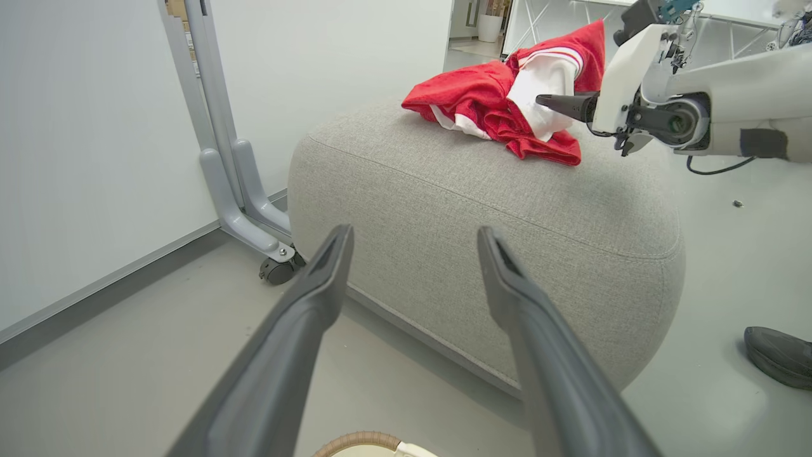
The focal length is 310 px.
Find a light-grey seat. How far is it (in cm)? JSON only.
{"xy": [482, 209], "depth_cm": 34.9}
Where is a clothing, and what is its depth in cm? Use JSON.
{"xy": [501, 102], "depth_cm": 39.8}
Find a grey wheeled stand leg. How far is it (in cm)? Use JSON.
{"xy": [276, 270], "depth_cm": 62.8}
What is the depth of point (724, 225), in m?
1.019
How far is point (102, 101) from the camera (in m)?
0.442
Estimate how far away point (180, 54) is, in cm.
51.1
